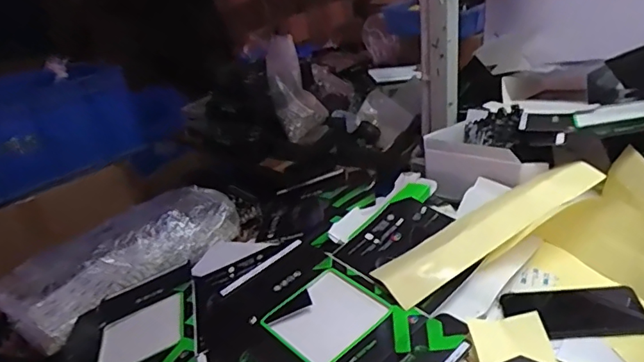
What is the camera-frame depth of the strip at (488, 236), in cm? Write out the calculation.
Edge pixels: (389, 290), (591, 165)
True span across the view ≈ 32.1 cm
Span in the image = sqrt((591 - 389)^2 + (290 - 165)^2) = 238 px
Focal length ≈ 510 px
Depth = focal length * true span / span in the image = 510 * 32.1 / 238 = 68.8 cm
